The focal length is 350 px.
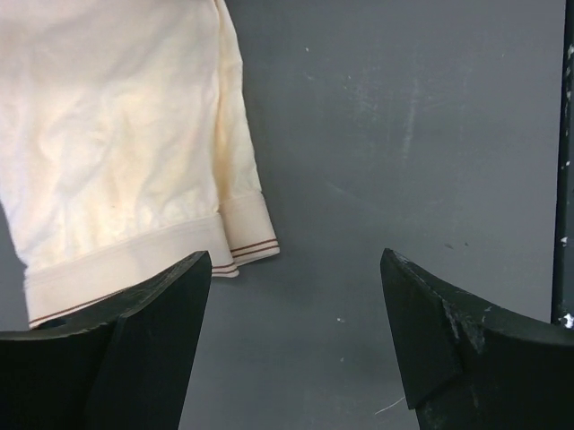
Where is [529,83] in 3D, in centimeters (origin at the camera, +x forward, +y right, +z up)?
(17.6, 12.1, 6.7)

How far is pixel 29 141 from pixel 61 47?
0.06 metres

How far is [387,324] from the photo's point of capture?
184mm

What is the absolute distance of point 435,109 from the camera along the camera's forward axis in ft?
0.61

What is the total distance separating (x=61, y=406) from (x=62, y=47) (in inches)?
9.15

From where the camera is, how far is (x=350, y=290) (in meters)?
0.19

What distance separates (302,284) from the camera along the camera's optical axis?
195 mm

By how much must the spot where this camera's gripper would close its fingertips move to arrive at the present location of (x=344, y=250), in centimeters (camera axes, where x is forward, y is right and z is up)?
(4.2, 2.8, 0.0)

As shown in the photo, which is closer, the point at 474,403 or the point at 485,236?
the point at 474,403

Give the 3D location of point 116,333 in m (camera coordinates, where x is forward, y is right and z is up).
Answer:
(0.073, -0.037, -0.025)

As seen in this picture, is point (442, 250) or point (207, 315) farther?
point (207, 315)

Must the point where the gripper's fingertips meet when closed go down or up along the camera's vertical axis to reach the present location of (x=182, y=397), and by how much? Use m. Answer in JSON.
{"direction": "down", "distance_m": 0.041}

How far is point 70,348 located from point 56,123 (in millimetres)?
205

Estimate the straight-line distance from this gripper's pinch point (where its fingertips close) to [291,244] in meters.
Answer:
0.05

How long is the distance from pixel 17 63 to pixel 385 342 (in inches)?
10.81

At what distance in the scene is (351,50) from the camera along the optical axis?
0.20m

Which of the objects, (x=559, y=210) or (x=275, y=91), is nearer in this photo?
(x=559, y=210)

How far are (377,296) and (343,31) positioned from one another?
5.86 inches

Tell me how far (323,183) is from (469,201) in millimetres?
76

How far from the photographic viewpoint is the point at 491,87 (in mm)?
180

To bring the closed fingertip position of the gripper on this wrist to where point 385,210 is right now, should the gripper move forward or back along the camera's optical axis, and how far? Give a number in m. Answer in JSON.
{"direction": "forward", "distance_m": 0.039}

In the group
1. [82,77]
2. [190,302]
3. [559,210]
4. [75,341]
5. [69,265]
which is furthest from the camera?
[82,77]

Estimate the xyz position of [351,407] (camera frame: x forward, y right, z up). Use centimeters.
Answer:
(18.6, 3.2, -10.3)

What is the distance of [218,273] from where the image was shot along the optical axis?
0.611 feet

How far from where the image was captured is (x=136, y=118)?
0.21 m

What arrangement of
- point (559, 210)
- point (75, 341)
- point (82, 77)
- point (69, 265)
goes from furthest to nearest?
point (82, 77) → point (69, 265) → point (559, 210) → point (75, 341)

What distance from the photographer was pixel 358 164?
192 mm
